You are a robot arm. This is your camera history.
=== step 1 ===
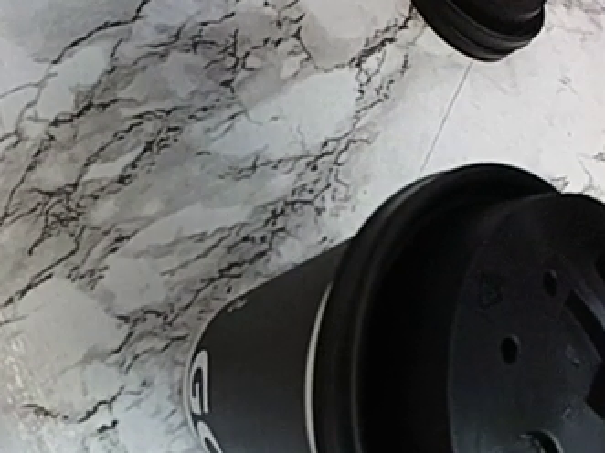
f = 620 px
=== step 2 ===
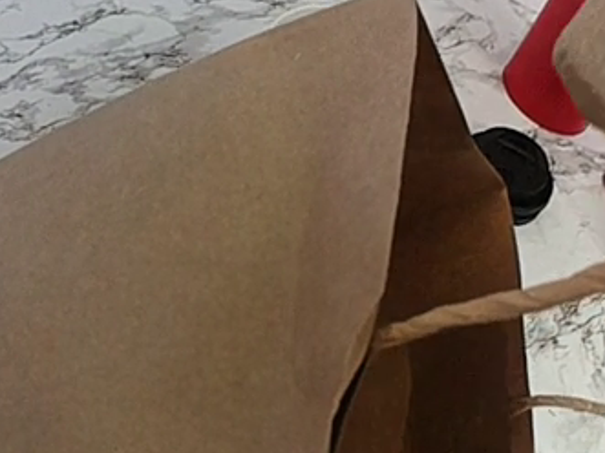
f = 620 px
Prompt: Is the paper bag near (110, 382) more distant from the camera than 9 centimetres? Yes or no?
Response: yes

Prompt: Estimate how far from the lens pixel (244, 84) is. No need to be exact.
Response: approx. 16 centimetres

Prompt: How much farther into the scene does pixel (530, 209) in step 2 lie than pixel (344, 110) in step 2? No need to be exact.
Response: approx. 35 centimetres

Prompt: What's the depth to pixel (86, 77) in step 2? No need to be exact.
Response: approx. 49 centimetres

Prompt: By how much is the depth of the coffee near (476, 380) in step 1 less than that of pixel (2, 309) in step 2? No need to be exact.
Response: 10 centimetres

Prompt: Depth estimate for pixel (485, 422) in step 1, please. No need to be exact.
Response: approx. 9 centimetres

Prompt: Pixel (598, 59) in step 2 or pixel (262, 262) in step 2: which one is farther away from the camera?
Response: pixel (262, 262) in step 2

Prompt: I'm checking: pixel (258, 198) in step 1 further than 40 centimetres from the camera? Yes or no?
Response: no

